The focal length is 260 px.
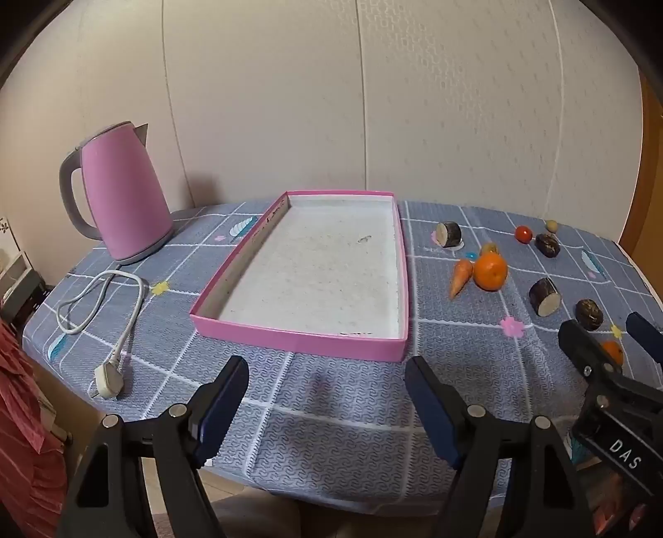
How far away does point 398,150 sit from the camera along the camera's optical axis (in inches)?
15.06

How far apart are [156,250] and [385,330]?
392 millimetres

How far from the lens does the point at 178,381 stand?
0.607 ft

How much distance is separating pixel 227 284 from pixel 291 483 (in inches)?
8.22

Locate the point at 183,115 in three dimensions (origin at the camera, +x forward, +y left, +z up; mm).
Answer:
(372, 294, 355)

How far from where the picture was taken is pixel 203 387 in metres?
0.081

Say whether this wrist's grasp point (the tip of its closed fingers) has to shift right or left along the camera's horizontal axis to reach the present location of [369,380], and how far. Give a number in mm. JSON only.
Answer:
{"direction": "right", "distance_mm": 33}

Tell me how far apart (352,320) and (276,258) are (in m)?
0.136

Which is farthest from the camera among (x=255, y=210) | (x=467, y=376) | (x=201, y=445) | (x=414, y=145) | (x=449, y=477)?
(x=255, y=210)

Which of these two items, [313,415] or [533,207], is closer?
[313,415]

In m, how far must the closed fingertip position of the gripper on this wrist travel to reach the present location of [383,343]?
0.059

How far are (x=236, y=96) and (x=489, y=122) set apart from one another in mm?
454

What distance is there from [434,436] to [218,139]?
54.5 cm

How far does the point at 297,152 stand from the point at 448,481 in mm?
496

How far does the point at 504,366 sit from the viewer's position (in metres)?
0.172

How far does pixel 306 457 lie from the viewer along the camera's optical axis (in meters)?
0.140

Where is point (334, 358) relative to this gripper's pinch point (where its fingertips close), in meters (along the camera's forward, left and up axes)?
(0.070, -0.006, -0.022)

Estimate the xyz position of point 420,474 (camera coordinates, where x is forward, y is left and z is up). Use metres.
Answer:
(0.123, -0.060, -0.119)

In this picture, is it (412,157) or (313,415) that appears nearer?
(313,415)

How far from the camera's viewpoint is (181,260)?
334 millimetres

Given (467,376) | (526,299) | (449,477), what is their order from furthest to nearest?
(526,299) > (467,376) > (449,477)

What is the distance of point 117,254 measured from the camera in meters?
0.328

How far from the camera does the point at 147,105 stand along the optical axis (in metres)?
0.346

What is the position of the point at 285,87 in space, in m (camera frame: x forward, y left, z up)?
(0.334, 0.071, 0.345)

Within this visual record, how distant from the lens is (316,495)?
4.84 inches

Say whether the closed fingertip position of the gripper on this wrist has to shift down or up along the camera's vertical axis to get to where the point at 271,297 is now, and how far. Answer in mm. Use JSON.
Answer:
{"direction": "up", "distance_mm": 25}

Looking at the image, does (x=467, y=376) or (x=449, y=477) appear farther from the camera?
(x=467, y=376)
